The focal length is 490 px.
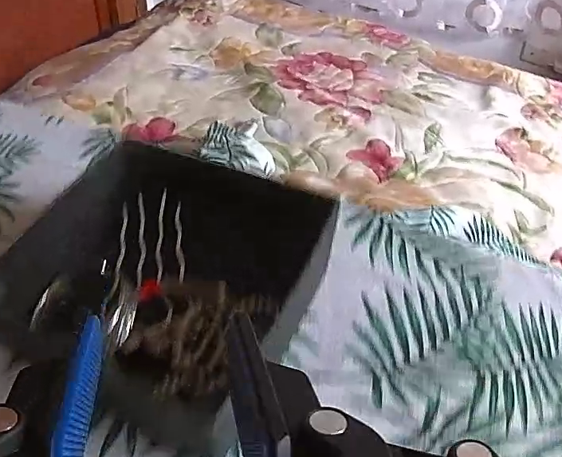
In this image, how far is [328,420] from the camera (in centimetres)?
8.4

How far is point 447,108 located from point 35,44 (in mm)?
978

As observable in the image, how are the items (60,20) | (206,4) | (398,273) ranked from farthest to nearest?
(206,4) → (60,20) → (398,273)

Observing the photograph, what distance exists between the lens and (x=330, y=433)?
3.15 inches

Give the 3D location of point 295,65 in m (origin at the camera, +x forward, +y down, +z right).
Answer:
(1.088, -0.369, 0.043)

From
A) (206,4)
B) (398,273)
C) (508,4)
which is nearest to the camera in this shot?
(398,273)

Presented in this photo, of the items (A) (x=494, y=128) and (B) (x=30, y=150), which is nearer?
(B) (x=30, y=150)

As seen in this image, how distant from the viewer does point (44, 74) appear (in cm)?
90.1

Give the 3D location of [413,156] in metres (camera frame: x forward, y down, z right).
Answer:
(0.855, -0.124, 0.241)

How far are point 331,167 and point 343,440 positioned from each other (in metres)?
0.744

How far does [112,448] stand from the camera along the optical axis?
0.634 feet

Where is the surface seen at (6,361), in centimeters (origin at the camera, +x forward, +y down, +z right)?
(21.7, 7.1, -13.7)

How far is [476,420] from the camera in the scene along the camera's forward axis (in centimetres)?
21.5

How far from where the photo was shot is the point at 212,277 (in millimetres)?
259

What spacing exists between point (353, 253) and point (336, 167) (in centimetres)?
53.2

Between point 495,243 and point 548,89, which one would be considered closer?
point 495,243

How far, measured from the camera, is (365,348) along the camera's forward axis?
243 millimetres

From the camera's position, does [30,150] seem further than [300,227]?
Yes

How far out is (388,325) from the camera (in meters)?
0.253

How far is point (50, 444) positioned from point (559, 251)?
0.798 m

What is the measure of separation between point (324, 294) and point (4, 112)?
0.334 meters

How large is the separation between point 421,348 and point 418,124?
771 mm

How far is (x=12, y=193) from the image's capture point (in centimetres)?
31.1
